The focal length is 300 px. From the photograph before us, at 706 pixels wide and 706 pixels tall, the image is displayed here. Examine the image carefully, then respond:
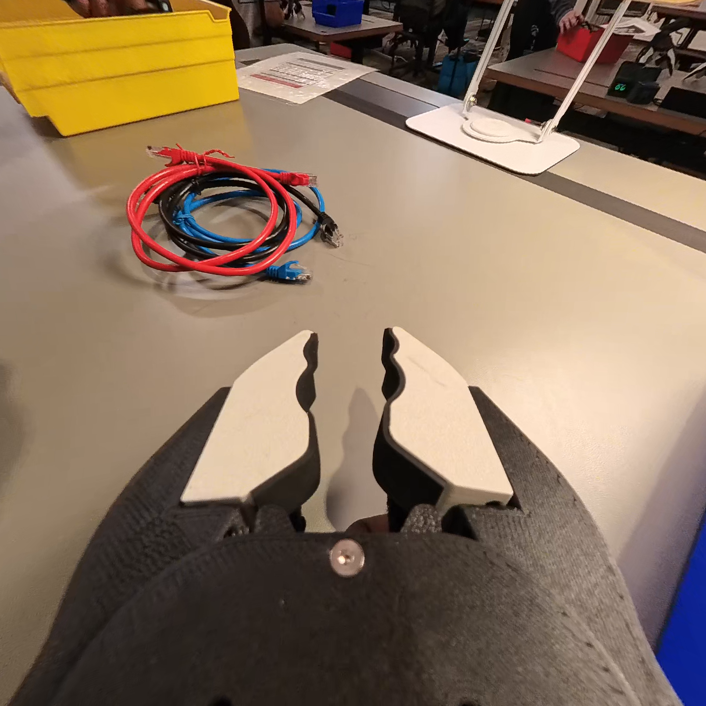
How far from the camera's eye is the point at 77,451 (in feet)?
0.558

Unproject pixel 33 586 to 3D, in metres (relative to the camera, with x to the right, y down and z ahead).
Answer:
(-0.146, 0.107, 0.135)

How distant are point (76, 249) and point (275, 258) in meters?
0.191

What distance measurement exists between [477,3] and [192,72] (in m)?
4.254

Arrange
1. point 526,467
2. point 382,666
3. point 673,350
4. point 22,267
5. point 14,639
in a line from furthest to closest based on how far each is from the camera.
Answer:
point 22,267 → point 673,350 → point 14,639 → point 526,467 → point 382,666

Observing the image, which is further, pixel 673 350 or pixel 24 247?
pixel 24 247

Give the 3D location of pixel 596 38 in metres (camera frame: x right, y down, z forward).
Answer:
(1.121, -1.448, 1.364)

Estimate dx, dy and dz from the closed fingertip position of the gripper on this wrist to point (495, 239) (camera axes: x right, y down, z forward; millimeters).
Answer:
(147, -107, 158)

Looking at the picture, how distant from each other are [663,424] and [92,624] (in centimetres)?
28.3

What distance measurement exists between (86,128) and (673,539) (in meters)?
0.713

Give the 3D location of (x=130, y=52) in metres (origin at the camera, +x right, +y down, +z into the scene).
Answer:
(-0.287, -0.387, 0.382)

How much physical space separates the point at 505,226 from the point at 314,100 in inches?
17.02

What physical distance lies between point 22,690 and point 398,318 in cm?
22.6

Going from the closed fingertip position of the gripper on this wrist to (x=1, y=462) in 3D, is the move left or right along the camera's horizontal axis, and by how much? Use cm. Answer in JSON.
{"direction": "left", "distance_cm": 19.5}

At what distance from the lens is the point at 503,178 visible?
379 millimetres

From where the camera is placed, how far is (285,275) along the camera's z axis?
0.812ft

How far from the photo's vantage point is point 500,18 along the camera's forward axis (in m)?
0.417

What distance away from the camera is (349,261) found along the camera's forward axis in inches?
10.85

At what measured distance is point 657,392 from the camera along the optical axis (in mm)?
206

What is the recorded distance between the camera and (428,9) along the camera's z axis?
111.46 inches

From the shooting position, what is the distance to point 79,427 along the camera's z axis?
0.584 feet

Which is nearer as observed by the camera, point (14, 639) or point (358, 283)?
point (14, 639)

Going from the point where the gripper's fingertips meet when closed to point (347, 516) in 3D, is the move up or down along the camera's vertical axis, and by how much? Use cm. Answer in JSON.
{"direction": "down", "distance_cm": 9.5}

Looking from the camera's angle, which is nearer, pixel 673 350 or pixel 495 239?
pixel 673 350

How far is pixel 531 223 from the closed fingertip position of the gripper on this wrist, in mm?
295

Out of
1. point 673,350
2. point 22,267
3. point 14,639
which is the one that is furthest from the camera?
point 22,267

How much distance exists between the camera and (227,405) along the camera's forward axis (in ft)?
0.283
